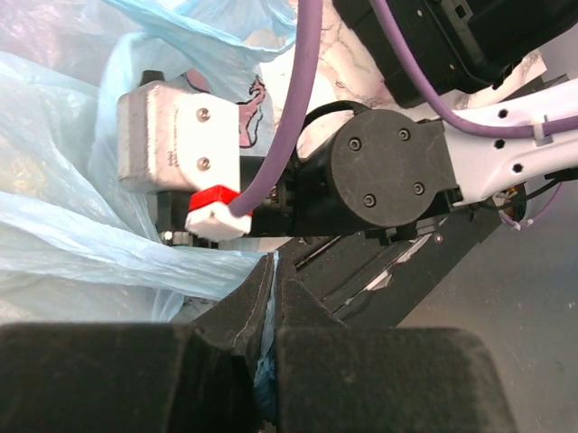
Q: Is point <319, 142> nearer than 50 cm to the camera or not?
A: yes
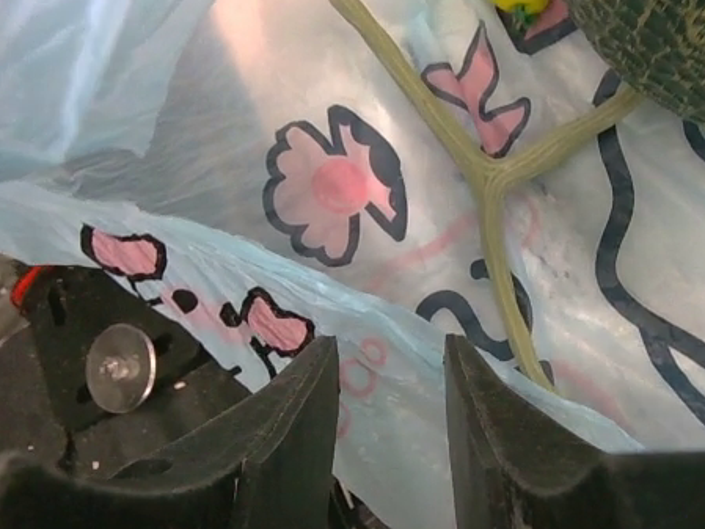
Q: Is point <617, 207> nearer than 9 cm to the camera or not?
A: no
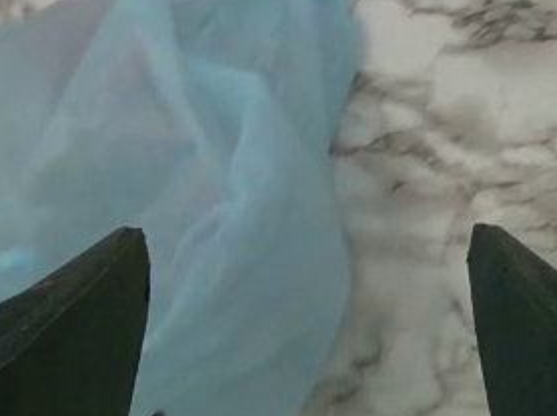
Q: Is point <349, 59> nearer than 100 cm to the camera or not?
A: yes
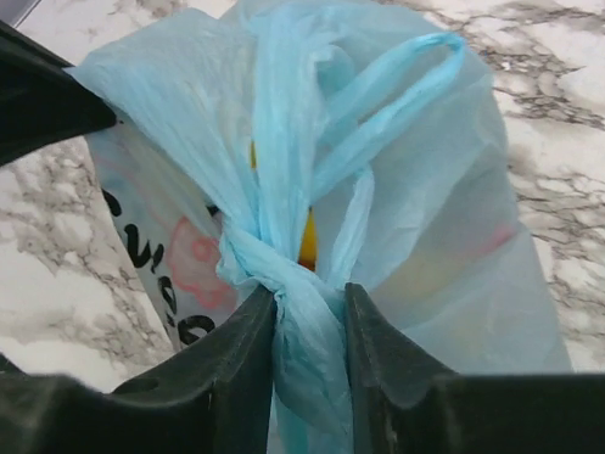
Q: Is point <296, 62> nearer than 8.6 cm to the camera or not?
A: no
